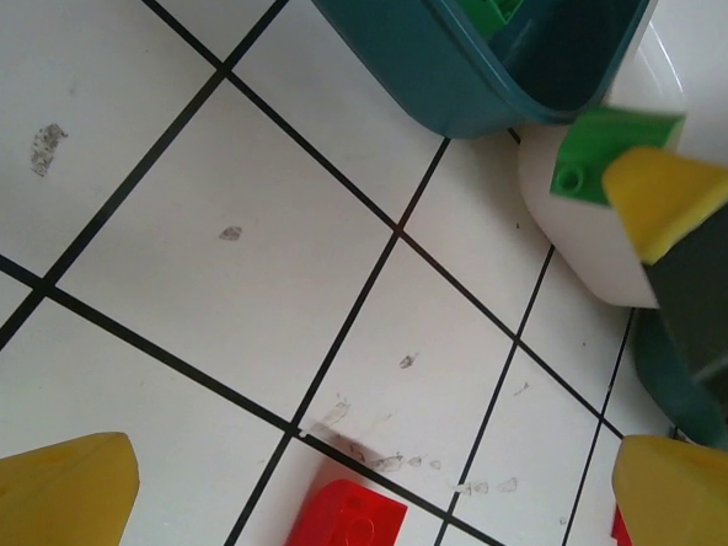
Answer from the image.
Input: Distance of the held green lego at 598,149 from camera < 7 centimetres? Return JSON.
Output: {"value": false}
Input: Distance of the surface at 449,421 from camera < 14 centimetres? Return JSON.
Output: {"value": false}
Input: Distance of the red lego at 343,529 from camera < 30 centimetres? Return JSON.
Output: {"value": true}
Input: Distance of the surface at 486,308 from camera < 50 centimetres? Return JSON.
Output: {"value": true}
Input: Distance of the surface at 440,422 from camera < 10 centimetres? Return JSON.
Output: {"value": false}
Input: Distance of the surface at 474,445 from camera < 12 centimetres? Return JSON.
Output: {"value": false}
